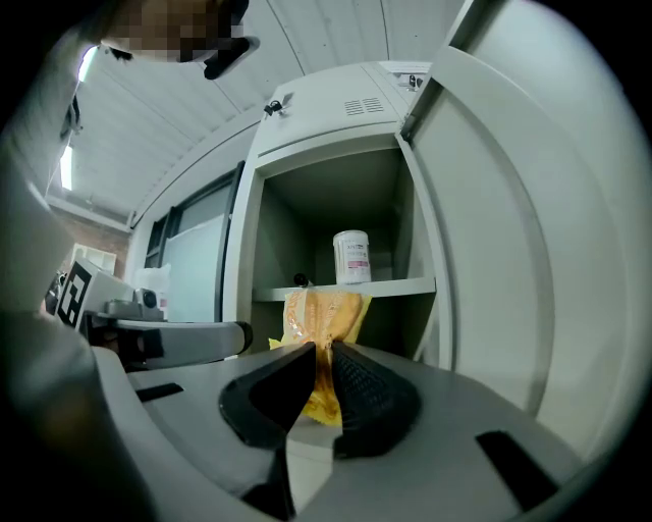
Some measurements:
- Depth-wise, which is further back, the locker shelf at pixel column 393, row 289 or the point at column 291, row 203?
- the point at column 291, row 203
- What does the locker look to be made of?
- It looks like painted sheet metal.
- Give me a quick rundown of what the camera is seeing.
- Fisheye view of an open pale grey locker, with a white tub standing on its inner shelf. Dark gripper jaws are at a yellow-orange plastic packet in front of the locker. There's a window or glass panel to the left and a white ceiling with strip lights above.
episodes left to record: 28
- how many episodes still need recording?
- 28 episodes are left to record.
